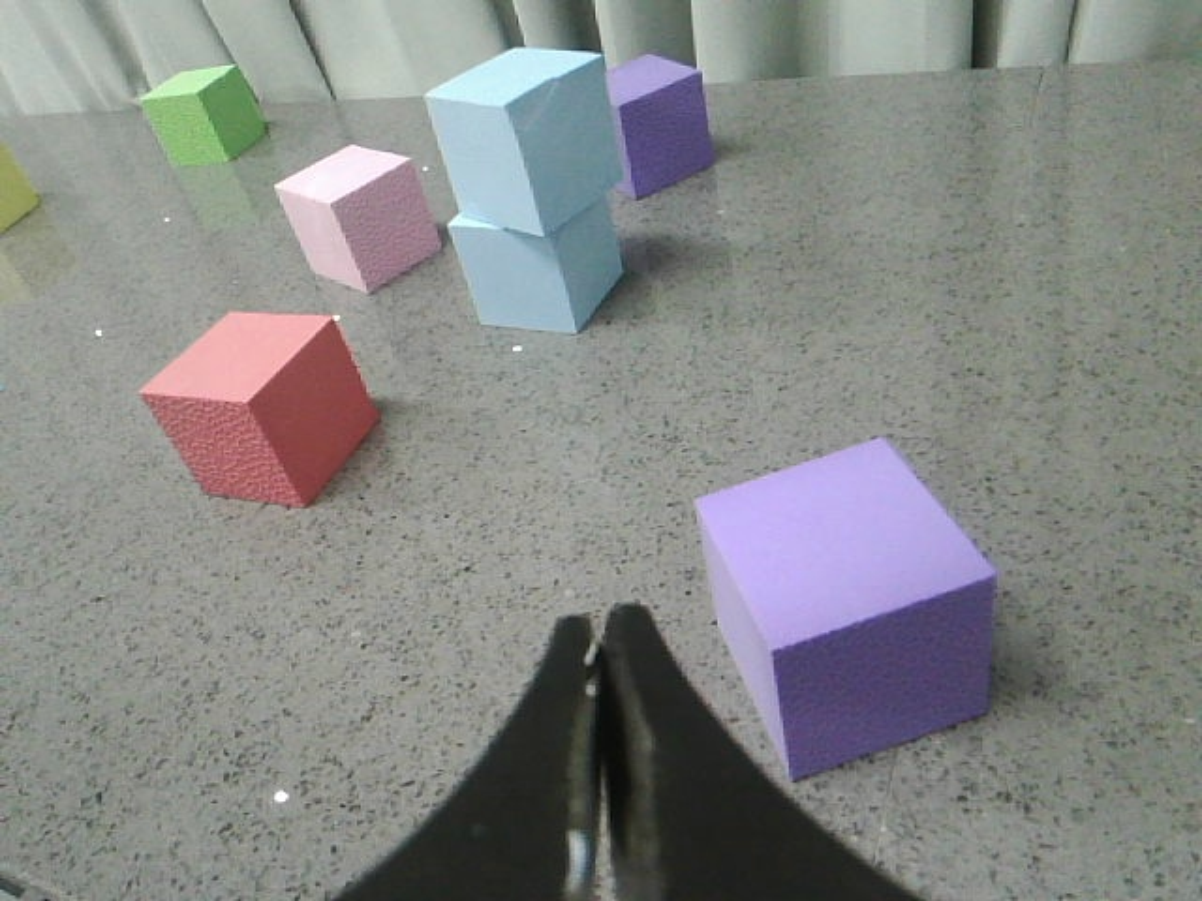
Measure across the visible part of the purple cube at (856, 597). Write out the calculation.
True size ≈ 8.3 cm
Edge pixels: (809, 463), (907, 739)
Size in pixels = √((907 - 809)² + (739 - 463)²) = 293 px
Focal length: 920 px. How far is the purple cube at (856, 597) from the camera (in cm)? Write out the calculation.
Distance from the camera = focal length · true size / size in pixels = 920 · 8.3 / 293 = 26.1 cm
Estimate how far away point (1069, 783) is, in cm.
25.0
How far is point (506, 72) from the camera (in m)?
0.427
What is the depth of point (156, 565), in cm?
39.8
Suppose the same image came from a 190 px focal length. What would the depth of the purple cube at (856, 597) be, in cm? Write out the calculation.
Distance from the camera = focal length · true size / size in pixels = 190 · 8.3 / 293 = 5.4 cm
